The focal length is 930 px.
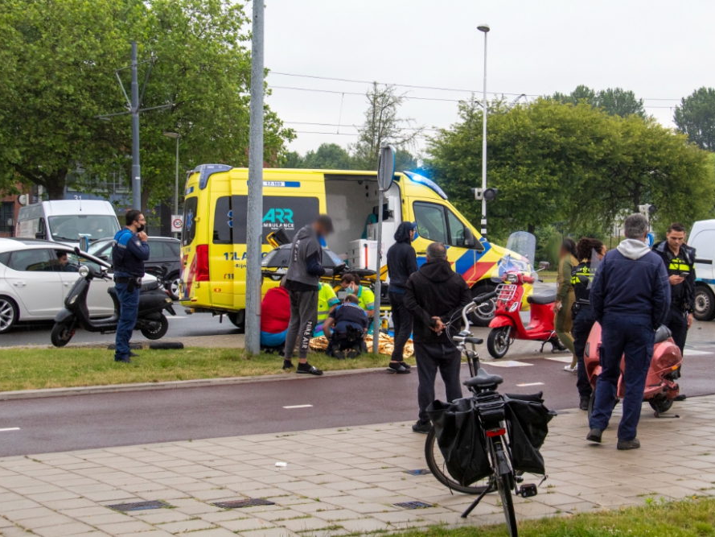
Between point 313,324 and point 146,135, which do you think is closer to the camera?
point 313,324

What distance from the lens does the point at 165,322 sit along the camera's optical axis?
14892 millimetres

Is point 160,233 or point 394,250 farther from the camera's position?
point 160,233

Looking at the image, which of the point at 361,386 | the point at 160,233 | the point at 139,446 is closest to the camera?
the point at 139,446

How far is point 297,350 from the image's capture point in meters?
12.1

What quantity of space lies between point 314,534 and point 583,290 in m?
6.42

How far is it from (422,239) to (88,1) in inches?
1067

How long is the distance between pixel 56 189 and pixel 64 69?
5.98 m

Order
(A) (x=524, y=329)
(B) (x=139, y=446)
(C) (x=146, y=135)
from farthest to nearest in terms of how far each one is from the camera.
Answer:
(C) (x=146, y=135) > (A) (x=524, y=329) > (B) (x=139, y=446)

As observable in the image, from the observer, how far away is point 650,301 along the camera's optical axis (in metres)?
7.21

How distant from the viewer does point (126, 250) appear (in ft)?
37.3

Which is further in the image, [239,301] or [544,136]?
[544,136]

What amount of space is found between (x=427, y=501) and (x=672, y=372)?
12.5 feet

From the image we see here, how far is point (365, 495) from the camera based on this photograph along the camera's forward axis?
18.8ft

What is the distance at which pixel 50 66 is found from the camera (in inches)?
1421

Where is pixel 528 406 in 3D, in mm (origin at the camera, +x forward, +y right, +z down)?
(4978, 919, 738)

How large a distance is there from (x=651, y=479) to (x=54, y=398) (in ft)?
20.3

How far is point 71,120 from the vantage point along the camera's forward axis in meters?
36.6

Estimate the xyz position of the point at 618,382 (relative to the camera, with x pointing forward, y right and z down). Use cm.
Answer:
(771, 216, 95)

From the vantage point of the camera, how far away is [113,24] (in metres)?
38.3

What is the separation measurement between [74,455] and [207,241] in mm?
8459

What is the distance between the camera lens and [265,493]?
19.0 ft

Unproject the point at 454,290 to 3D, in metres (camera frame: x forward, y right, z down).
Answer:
(7.66, 0.80, 0.18)
